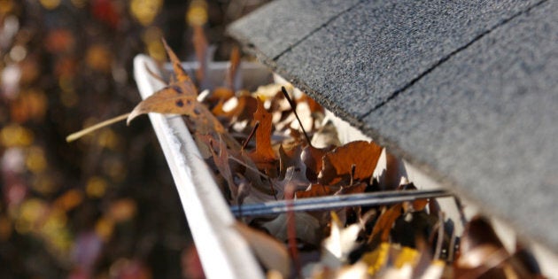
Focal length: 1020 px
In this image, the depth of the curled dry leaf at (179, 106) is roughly 66.2 cm.
